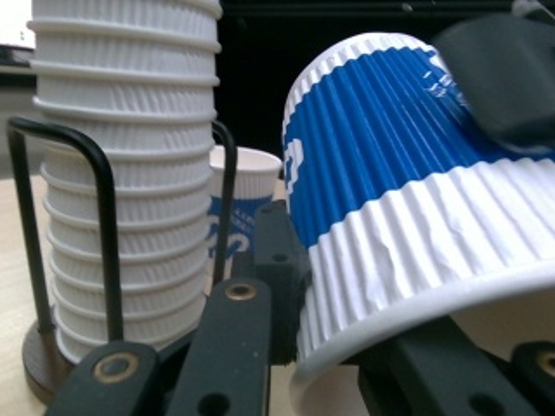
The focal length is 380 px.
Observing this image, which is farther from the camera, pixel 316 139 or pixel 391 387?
pixel 316 139

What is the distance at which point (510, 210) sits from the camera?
0.214 feet

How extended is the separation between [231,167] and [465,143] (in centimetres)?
12.8

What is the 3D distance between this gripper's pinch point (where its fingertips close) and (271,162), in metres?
0.203

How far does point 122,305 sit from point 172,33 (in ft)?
0.379

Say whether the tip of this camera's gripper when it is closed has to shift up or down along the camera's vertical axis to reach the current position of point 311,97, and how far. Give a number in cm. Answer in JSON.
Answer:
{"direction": "up", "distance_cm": 4.4}

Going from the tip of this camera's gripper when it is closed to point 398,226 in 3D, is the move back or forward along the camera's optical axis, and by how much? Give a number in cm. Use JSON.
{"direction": "back", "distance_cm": 4.2}

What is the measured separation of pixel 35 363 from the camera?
17.6 centimetres

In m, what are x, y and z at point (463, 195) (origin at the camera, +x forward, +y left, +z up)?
(0.070, -0.034, 0.002)

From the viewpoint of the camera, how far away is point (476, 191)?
0.070 m

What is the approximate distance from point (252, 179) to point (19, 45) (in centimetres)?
182.2

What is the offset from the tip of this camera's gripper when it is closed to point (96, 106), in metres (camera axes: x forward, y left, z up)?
(0.023, 0.073, 0.045)

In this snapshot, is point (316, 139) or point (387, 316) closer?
point (387, 316)

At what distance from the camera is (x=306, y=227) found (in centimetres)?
9.2

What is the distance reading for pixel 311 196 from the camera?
0.309 ft

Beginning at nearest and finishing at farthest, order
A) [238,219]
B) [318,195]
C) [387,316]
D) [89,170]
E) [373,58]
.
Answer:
[387,316], [318,195], [373,58], [89,170], [238,219]

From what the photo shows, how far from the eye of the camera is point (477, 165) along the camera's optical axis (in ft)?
0.243

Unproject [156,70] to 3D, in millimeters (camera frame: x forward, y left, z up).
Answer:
(140, 46, 52)

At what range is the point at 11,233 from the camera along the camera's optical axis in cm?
32.1

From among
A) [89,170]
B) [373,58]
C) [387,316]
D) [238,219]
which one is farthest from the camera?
[238,219]

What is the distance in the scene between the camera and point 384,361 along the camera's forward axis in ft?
0.220

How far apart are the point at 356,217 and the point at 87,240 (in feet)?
0.400

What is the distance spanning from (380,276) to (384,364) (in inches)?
0.62

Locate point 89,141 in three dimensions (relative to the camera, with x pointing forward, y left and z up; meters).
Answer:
(0.131, 0.067, 0.024)

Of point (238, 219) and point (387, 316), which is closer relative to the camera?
point (387, 316)

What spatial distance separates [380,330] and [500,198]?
3.1 cm

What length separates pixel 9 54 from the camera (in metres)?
1.541
